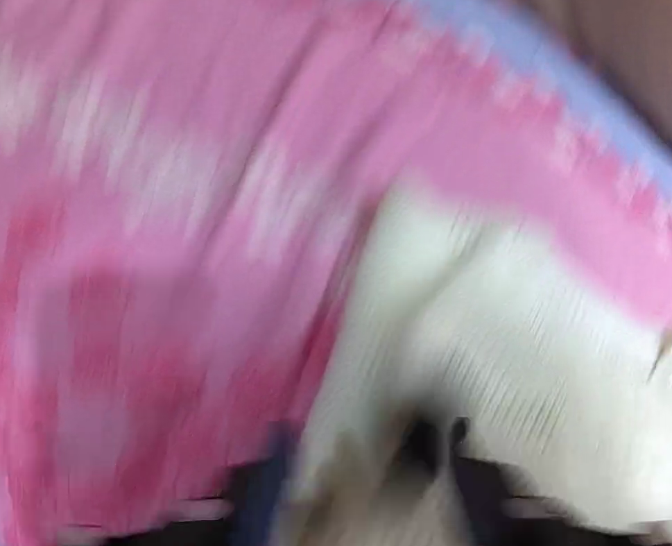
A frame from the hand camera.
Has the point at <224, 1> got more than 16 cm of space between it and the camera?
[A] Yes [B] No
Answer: [A] Yes
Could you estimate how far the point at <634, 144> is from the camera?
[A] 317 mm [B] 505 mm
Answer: [B] 505 mm
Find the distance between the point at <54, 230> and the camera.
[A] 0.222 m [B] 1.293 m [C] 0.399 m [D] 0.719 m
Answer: [A] 0.222 m
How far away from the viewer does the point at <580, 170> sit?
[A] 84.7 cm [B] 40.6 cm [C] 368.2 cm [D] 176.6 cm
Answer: [B] 40.6 cm
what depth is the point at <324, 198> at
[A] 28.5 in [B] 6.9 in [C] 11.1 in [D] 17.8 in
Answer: [C] 11.1 in
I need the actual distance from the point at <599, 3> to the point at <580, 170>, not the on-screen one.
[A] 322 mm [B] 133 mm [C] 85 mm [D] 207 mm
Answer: [A] 322 mm
